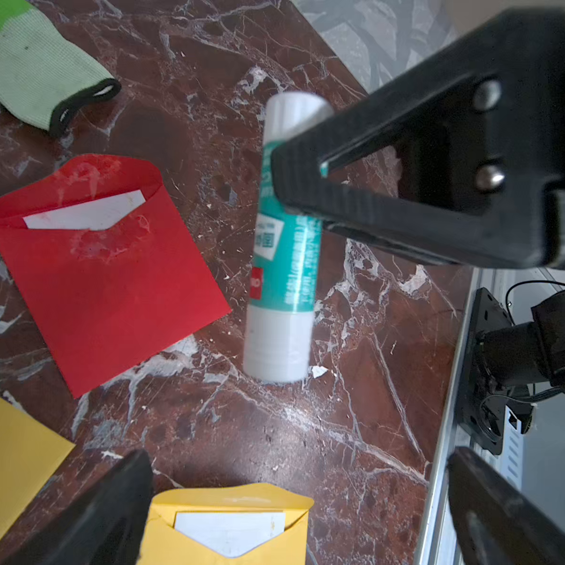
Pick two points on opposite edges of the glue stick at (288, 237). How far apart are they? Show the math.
True size ≈ 2.2 cm
Opposite edges: (254, 234), (320, 240)
Size in the image = √((320 - 254)² + (240 - 234)²) = 66 px
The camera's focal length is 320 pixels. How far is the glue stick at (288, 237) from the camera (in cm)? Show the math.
Distance from the camera = focal length · true size / size in the image = 320 · 2.2 / 66 = 10.7 cm
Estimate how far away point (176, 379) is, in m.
0.215
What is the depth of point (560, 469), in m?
0.419
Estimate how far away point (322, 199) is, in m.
0.097
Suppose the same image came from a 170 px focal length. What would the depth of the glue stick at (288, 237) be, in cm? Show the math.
Distance from the camera = focal length · true size / size in the image = 170 · 2.2 / 66 = 5.7 cm
